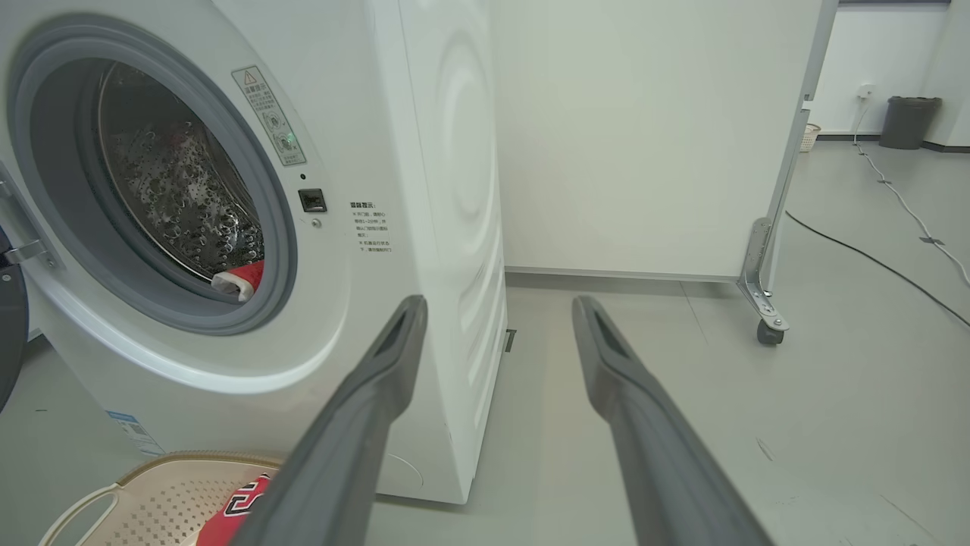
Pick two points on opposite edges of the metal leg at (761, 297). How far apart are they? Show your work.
Physical span ≈ 25.7 cm
Opposite edges: (751, 232), (769, 343)
Span in pixels = √((769 - 751)² + (343 - 232)²) = 112 px
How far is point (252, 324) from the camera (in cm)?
42.5
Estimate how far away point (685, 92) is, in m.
0.72
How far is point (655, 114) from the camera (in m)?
0.75
